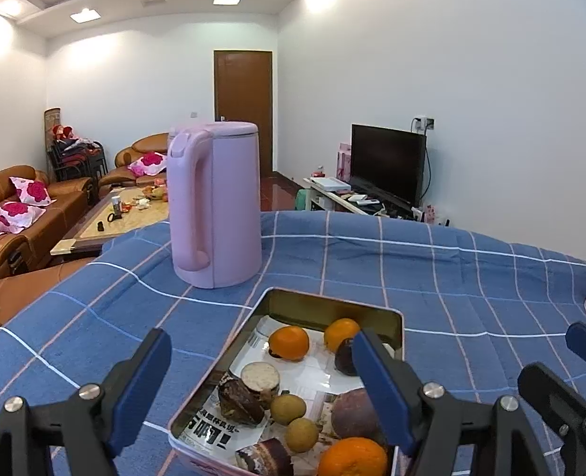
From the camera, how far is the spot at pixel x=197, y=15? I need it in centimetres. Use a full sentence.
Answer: The camera is separated from the spot at pixel x=197, y=15 by 315 centimetres.
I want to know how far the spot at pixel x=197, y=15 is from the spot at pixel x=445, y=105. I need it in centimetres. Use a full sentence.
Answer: The segment joining the spot at pixel x=197, y=15 and the spot at pixel x=445, y=105 has a length of 376 centimetres.
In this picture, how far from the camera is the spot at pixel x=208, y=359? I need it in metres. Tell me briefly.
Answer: The depth of the spot at pixel x=208, y=359 is 0.26 metres.
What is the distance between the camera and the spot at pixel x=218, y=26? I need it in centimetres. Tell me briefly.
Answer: The depth of the spot at pixel x=218, y=26 is 332 centimetres.
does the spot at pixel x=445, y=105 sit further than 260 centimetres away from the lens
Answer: no
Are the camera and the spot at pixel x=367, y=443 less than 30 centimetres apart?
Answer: yes
